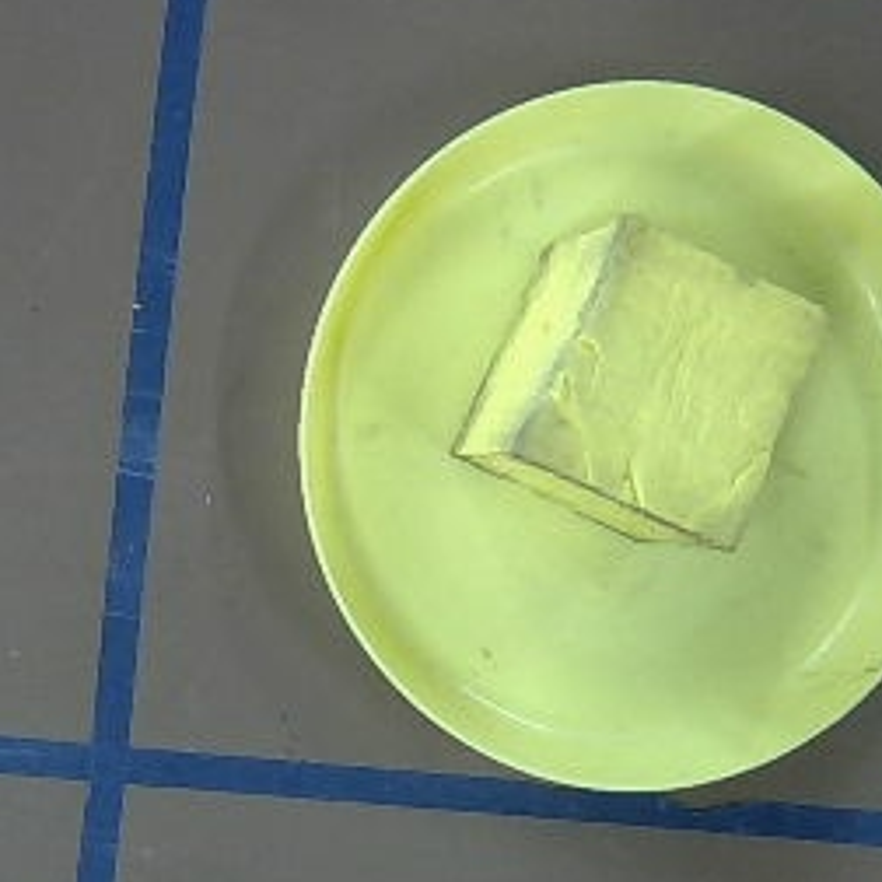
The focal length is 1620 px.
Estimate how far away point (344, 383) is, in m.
0.424
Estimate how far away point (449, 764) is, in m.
0.439
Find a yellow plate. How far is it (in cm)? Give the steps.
Pixel: (589, 659)
Edges: (637, 82), (637, 789)
Size in the image = 789 - 82 = 707 px
Physical size ~ 18.5 cm
Distance = focal length * physical size / size in the image = 1620 * 18.5 / 707 = 42.4 cm
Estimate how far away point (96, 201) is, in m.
0.415
